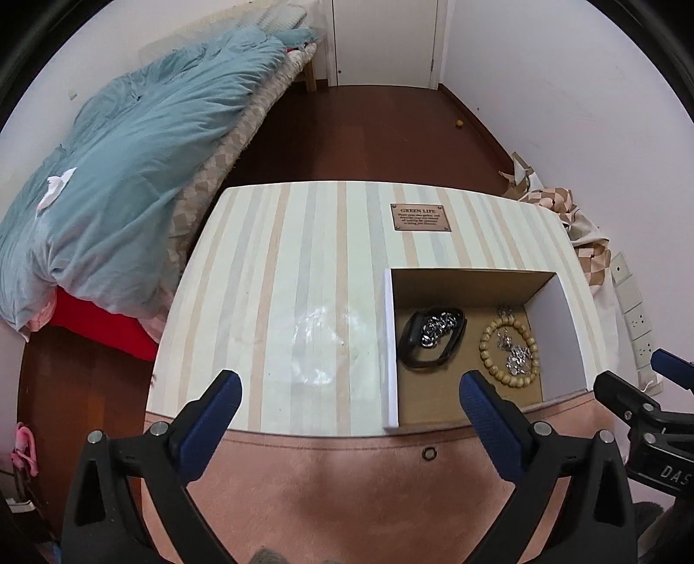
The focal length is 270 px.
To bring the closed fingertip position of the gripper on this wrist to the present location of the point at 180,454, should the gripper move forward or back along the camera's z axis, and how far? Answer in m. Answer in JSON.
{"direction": "back", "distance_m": 0.075}

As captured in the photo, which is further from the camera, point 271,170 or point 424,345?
point 271,170

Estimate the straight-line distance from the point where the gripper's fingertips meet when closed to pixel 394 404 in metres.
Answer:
0.05

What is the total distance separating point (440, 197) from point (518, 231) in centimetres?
12.4

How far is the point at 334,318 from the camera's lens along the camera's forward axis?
10.41 inches

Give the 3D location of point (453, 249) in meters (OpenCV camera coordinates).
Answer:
(0.126, -0.054, 0.303)

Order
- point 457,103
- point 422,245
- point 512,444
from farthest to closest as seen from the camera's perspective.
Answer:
point 457,103 → point 422,245 → point 512,444

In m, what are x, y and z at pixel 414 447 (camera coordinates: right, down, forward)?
(0.058, 0.135, 0.203)

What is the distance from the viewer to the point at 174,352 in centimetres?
24.6

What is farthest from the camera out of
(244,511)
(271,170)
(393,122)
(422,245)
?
(393,122)

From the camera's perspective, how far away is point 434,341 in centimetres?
24.2

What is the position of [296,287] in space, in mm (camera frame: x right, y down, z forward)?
(-56, -8, 283)

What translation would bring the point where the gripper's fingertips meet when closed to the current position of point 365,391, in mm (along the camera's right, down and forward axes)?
(15, 53, 98)

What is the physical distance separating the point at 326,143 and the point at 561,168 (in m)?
1.11

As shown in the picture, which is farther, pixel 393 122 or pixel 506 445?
pixel 393 122

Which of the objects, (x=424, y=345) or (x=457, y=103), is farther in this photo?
(x=457, y=103)

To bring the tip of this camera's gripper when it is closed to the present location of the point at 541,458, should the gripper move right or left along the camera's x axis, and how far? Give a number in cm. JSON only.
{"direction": "right", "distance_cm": 5.4}

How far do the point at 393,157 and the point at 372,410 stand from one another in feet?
3.98

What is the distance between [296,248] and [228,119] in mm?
400

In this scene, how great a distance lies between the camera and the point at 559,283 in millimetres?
197

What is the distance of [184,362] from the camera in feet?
0.79

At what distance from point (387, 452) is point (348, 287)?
0.17 m

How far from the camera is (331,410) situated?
0.22 meters

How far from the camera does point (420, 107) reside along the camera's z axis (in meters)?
1.48

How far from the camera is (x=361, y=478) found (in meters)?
0.19

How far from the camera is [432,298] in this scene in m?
0.24

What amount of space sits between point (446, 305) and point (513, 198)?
73.1 cm
